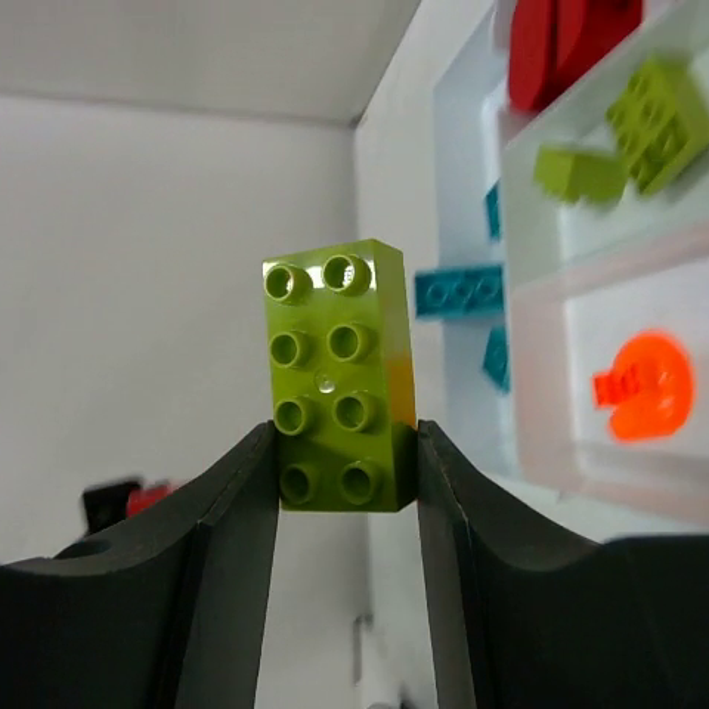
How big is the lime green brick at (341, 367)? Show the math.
True size ~ 6.1 cm
Endpoints: (331, 247), (353, 512)
Size in the image = sqrt((353 - 331)**2 + (512 - 247)**2) = 266 px
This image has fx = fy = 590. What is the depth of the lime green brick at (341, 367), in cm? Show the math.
Distance from the camera = focal length * true size / size in the image = 590 * 6.1 / 266 = 13.5 cm
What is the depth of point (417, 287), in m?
0.386
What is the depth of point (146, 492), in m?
0.410
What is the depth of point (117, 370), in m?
0.780
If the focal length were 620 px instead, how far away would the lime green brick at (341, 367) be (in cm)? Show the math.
Distance from the camera = focal length * true size / size in the image = 620 * 6.1 / 266 = 14.2 cm
